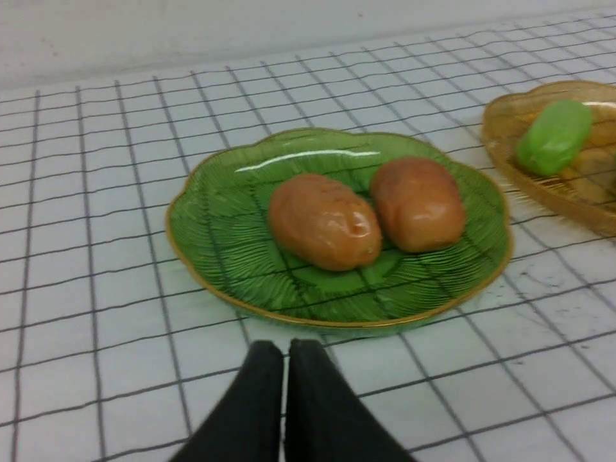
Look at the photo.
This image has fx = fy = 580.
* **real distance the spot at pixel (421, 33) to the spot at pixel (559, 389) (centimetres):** 62
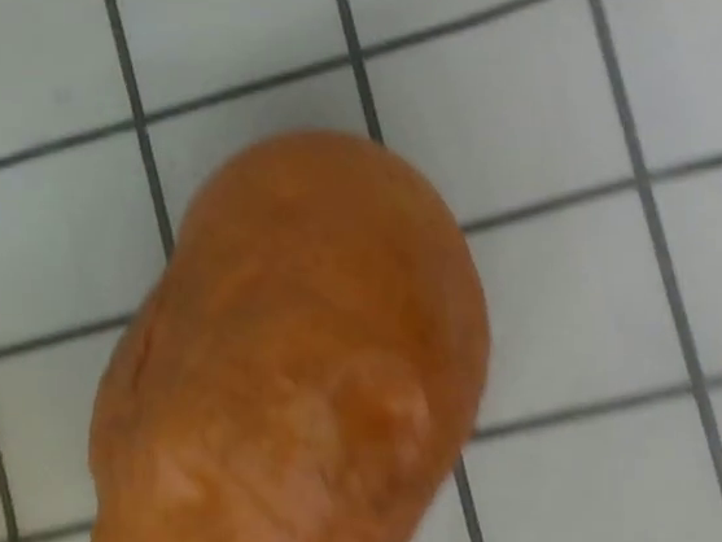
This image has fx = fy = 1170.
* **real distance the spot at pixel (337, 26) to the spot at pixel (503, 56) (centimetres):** 3
